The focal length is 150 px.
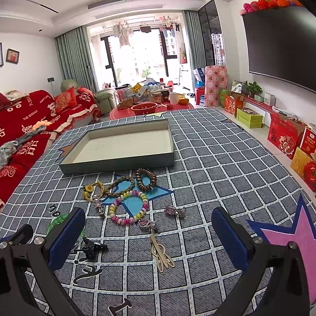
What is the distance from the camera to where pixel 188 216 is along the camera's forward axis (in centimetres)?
21.4

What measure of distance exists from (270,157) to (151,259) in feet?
1.155

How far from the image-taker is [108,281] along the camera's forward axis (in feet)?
0.441

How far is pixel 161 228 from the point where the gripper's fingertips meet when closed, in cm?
9.7

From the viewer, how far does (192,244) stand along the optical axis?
174 millimetres

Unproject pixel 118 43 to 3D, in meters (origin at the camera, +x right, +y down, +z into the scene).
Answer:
(-1.143, -3.571, 3.499)

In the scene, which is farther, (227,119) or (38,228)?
(227,119)

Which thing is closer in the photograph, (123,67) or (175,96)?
(175,96)

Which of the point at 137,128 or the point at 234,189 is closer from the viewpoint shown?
the point at 234,189

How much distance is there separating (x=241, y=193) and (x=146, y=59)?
4.903 m

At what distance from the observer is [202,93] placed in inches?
102.03

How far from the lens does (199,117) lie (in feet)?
1.846

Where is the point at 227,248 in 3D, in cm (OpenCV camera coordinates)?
(4.4, 5.5, 7.3)

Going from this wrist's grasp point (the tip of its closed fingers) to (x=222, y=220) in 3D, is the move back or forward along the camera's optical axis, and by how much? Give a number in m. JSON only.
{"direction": "back", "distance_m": 0.041}

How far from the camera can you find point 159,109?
3.701 ft

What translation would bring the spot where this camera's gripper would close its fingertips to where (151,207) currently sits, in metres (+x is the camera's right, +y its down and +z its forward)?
(-0.003, 0.038, 0.111)

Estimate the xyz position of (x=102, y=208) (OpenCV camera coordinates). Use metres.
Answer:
(-0.097, 0.089, 0.242)

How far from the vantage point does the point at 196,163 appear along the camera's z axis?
31.9 centimetres

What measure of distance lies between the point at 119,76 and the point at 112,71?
0.277 m

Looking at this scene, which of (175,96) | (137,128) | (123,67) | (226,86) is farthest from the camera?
(123,67)

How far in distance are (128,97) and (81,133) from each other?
3.252ft

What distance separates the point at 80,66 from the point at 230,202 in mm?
3761

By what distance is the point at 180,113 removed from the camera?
610 mm

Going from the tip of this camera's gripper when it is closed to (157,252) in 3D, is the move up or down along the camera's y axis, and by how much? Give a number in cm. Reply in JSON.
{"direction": "down", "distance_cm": 7.9}

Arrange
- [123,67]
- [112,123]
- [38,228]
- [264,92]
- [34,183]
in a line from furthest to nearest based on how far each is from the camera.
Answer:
[123,67] → [264,92] → [112,123] → [34,183] → [38,228]

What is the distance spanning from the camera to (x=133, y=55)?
3828 mm

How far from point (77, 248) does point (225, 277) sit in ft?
0.705
